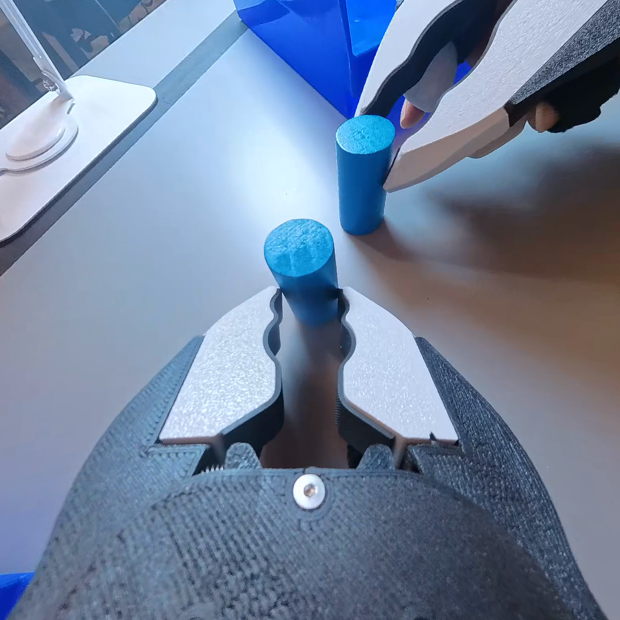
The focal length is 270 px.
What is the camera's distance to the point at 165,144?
25.7 cm

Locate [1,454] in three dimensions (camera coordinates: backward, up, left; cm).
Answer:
(-15.8, -8.4, 18.1)

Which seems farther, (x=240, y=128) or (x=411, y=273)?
(x=240, y=128)

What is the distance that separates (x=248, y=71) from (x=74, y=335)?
307mm

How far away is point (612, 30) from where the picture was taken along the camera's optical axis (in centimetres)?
8.3

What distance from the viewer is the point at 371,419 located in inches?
2.64

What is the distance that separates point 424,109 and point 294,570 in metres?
0.213

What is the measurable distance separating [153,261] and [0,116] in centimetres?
294.2

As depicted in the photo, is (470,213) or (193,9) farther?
(193,9)

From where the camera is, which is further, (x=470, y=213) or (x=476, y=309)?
(x=470, y=213)

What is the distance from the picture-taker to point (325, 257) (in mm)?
107

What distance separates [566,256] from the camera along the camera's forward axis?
0.154m

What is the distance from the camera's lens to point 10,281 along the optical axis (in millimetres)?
214

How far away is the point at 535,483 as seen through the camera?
55 mm

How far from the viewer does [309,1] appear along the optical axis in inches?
7.19

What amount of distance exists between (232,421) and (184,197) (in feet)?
0.709

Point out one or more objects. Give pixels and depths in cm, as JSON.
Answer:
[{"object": "tabletop", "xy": [165, 231], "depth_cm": 21.1}]

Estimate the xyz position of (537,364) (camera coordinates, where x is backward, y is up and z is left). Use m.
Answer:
(-0.135, -0.027, -0.115)
